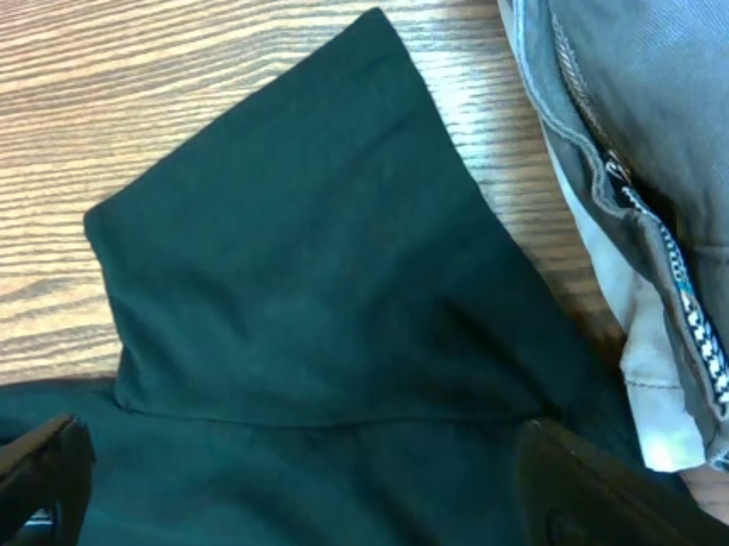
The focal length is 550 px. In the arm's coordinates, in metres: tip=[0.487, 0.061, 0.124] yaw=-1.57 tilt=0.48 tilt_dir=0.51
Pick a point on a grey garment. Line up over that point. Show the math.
Grey garment: at (684, 43)
Spot straight below the gripper: (382, 330)
Offset right in the picture ≈ 0.064 m
Offset up in the picture ≈ 0.070 m
Picture right, in the arm's axes = (cos(yaw), sin(yaw)) = (cos(-1.57), sin(-1.57)) = (0.001, -1.000)
Picture up, in the arm's axes = (-sin(yaw), cos(yaw)) = (1.000, 0.001)
Move = offset right × picture right + offset up × picture up = 0.064 × (0.001, -1.000) + 0.070 × (1.000, 0.001) = (0.070, -0.064) m
Goal = tip + move = (0.487, 0.061) + (0.070, -0.064) = (0.557, -0.003) m
Length of the move = √(0.070² + (-0.064)²) = 0.095 m
Already lined up (within 0.02 m)? 0.095 ≥ 0.02, so no
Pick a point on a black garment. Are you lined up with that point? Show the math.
Black garment: at (352, 342)
Spot straight below the gripper: (382, 330)
Offset right in the picture ≈ -0.012 m
Offset up in the picture ≈ -0.006 m
Picture right, in the arm's axes = (cos(yaw), sin(yaw)) = (cos(-1.57), sin(-1.57)) = (0.001, -1.000)
Picture up, in the arm's axes = (-sin(yaw), cos(yaw)) = (1.000, 0.001)
Move = offset right × picture right + offset up × picture up = -0.012 × (0.001, -1.000) + (-0.006) × (1.000, 0.001) = (-0.006, 0.012) m
Goal = tip + move = (0.487, 0.061) + (-0.006, 0.012) = (0.481, 0.073) m
Length of the move = √((-0.006)² + 0.012²) = 0.013 m
Lined up (within 0.02 m)? 0.013 < 0.02, so yes
